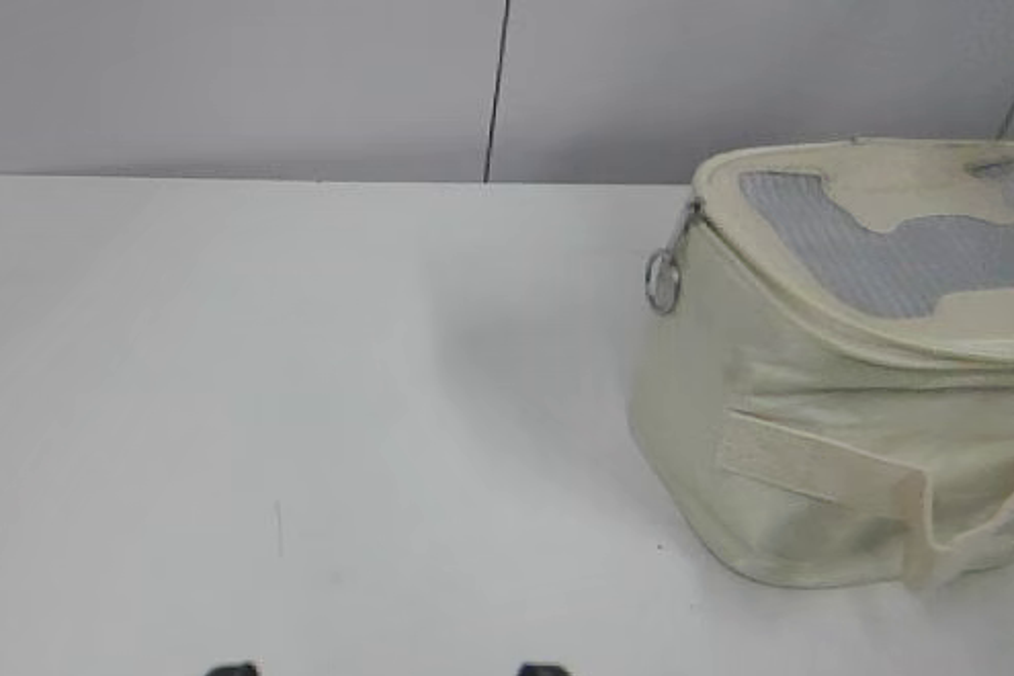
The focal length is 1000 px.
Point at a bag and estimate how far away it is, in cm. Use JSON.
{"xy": [814, 441], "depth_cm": 41.0}
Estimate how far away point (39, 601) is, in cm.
45.4
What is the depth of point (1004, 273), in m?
0.397
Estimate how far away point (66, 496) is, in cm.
50.3
